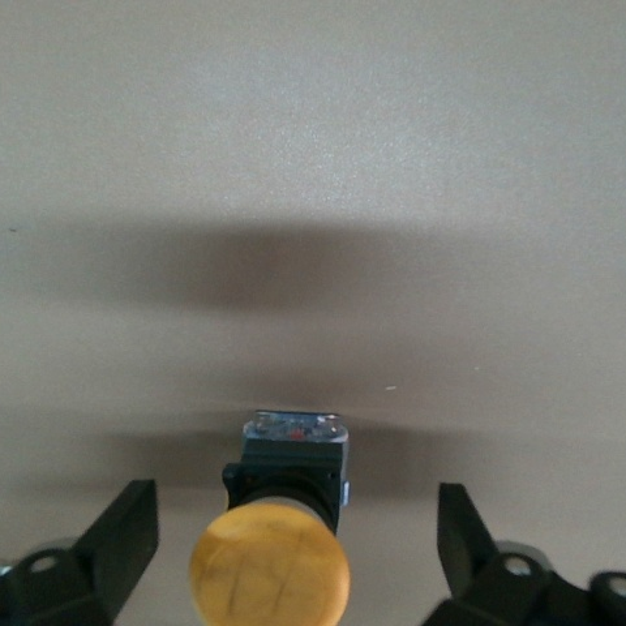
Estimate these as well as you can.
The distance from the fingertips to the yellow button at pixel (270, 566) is 5 centimetres.
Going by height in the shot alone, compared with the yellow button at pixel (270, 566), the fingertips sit higher.
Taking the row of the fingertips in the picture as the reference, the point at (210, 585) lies below it.
